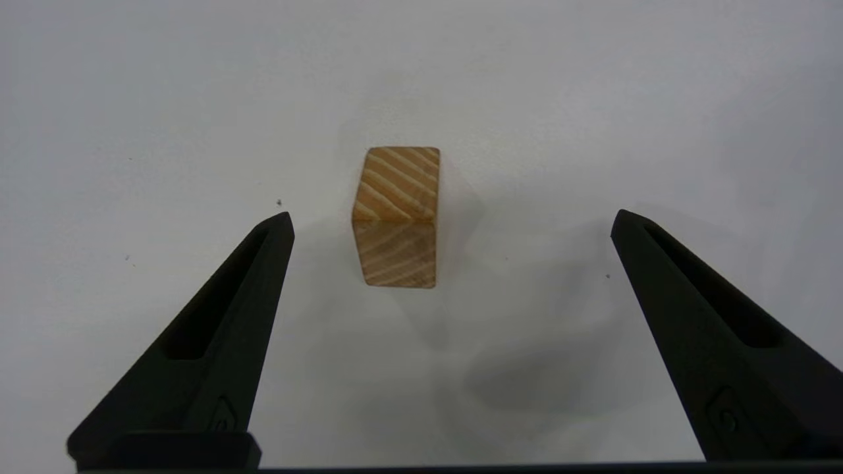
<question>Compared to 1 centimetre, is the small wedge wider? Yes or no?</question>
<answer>Yes.</answer>
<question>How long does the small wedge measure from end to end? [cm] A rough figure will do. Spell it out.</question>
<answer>Five centimetres.</answer>
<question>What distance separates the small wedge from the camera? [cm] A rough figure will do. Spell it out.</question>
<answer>Twelve centimetres.</answer>
